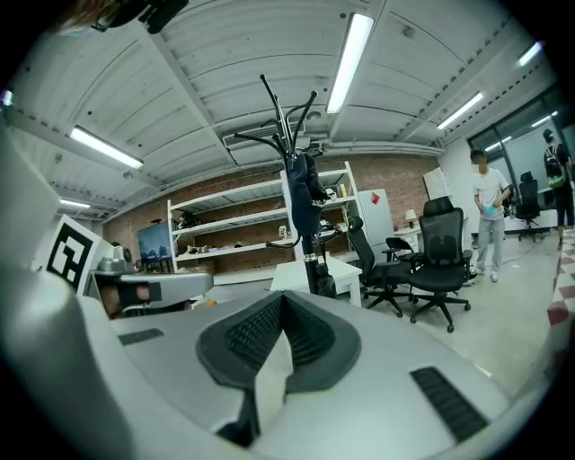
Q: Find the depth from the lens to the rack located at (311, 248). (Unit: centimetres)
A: 45.6 centimetres or so.
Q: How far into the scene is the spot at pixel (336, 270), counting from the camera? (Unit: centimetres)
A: That's 91.4 centimetres.
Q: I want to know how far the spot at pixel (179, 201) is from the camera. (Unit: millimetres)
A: I'd say 2488 millimetres.
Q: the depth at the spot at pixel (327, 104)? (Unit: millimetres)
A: That's 1271 millimetres.
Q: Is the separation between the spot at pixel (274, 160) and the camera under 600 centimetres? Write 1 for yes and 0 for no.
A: 1
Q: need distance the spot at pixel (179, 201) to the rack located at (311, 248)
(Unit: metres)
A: Around 3.223 metres, point to point.
